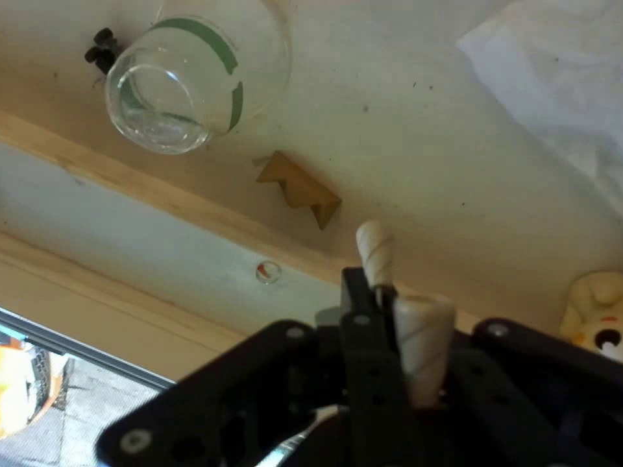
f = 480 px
Estimate the true distance between pixel [58, 448] and pixel [549, 67]. Give it in centimeters. Just the number.
=> 389.7
Which of pixel [363, 279] and pixel [150, 275] is the camera farther from?
=> pixel [150, 275]
How much is the distance from pixel [172, 110] to pixel [363, 279] (centimeters)? Just the number.
=> 13.4
How much larger is the depth of pixel [58, 448] than that of pixel [549, 67] (centimeters)? Just the number.
=> 297.8
Depth reading at pixel [564, 280] (centimeters)? Just the number.
=> 36.9
Pixel [65, 209] — depth (centimeters)? Just the number.
=> 32.8
